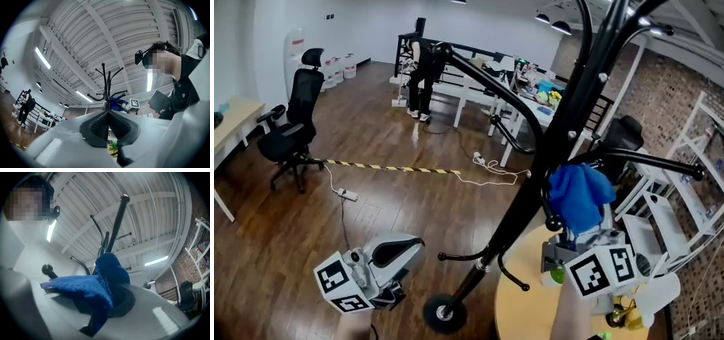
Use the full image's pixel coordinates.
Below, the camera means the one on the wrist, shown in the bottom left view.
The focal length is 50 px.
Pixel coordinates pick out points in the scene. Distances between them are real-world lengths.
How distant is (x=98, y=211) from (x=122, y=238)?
1220mm

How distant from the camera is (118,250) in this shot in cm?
225.4

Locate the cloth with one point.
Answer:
(98,282)

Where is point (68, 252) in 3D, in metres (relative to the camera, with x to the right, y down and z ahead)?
(-2.452, -0.155, 2.743)

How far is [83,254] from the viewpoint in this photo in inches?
107.22

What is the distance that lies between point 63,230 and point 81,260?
2.291 metres

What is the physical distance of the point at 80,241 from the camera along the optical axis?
6.634 feet

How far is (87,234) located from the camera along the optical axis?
1.745m

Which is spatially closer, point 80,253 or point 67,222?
point 67,222

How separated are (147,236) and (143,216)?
0.775 metres

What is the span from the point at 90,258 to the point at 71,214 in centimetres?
238.5

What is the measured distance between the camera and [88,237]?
1.822m

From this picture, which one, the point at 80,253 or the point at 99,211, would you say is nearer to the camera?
the point at 99,211

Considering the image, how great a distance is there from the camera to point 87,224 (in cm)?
121.3

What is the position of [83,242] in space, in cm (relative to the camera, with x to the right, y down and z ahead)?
(-102.6, -55.7, 204.1)

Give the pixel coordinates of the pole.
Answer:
(116, 224)

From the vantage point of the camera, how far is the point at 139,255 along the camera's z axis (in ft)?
7.496

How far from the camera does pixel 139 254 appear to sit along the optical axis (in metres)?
2.235

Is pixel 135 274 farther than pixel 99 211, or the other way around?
pixel 135 274
